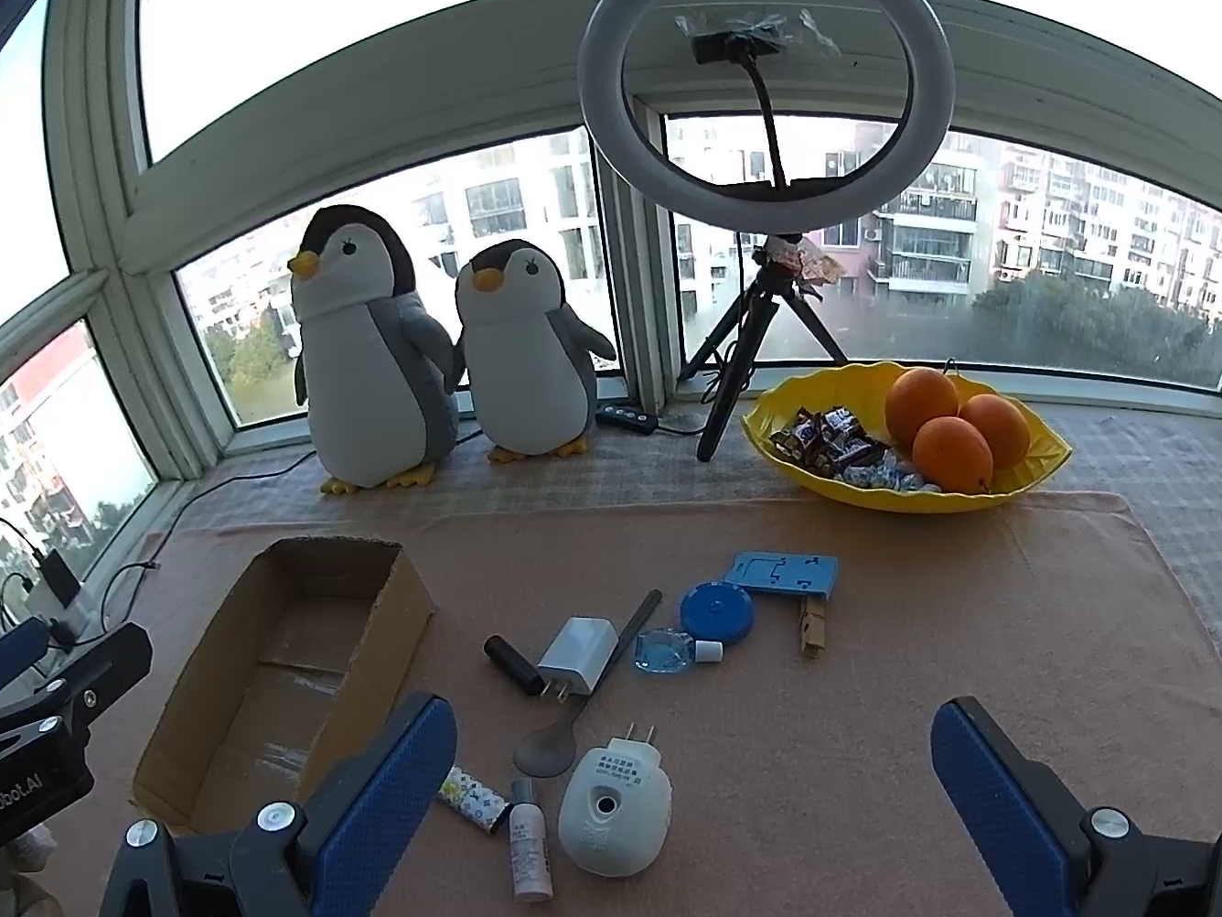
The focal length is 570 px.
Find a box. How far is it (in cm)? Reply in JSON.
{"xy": [289, 681], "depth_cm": 35.5}
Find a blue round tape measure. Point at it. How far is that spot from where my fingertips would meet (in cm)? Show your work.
Where the fingertips would meet: at (696, 691), depth ≈ 12.9 cm
Blue round tape measure: at (716, 610), depth ≈ 38.0 cm
Forward = object depth - fingertip depth = 38.0 - 12.9 = 25.1 cm
Right of the fingertips ≈ 1.6 cm
Down from the fingertips ≈ 1.4 cm
Distance = √(forward² + right² + down²) = √(25.1² + 1.6² + 1.4²) = 25.2 cm
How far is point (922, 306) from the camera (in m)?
0.562
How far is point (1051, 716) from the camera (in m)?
0.303
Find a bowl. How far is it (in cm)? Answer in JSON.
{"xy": [859, 387], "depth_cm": 54.5}
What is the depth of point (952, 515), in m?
0.450
